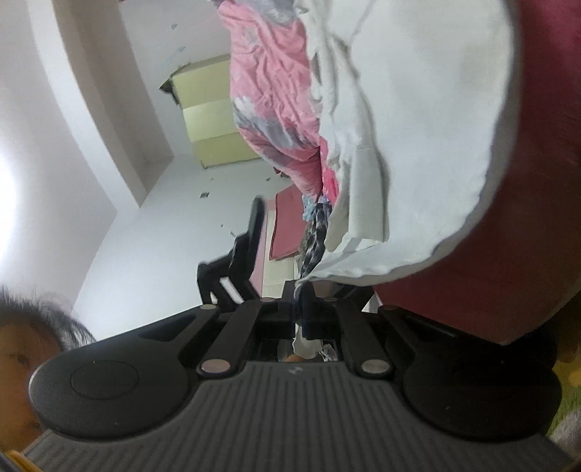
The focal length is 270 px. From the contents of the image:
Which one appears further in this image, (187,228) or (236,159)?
(236,159)

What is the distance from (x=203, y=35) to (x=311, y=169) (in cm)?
202.7

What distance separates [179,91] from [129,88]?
0.948 meters

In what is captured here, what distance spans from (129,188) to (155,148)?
860 mm

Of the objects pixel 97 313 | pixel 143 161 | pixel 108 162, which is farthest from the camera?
pixel 143 161

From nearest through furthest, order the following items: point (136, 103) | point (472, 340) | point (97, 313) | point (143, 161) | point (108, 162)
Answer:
point (472, 340) → point (97, 313) → point (108, 162) → point (136, 103) → point (143, 161)

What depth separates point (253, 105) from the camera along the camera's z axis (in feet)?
3.382

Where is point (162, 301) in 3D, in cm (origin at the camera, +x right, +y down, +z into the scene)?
(-94.3, 52.8, 172.8)

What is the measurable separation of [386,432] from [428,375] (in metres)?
0.020

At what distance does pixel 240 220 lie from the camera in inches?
86.16

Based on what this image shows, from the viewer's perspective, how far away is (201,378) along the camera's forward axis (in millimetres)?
54

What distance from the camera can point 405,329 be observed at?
0.071 metres

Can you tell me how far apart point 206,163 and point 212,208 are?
594 millimetres

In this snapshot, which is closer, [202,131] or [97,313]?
[97,313]

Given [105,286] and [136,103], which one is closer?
[105,286]

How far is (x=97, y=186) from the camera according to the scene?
2324mm

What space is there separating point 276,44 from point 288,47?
0.244 feet

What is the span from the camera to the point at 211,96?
219.5 centimetres

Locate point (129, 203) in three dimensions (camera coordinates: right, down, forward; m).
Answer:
(-1.751, -0.244, 2.494)

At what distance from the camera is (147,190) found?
2.811 meters

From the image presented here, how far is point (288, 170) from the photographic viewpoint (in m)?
1.327

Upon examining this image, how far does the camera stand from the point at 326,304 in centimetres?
9.5

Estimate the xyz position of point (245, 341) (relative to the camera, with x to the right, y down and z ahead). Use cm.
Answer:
(-1.3, 3.1, 6.7)
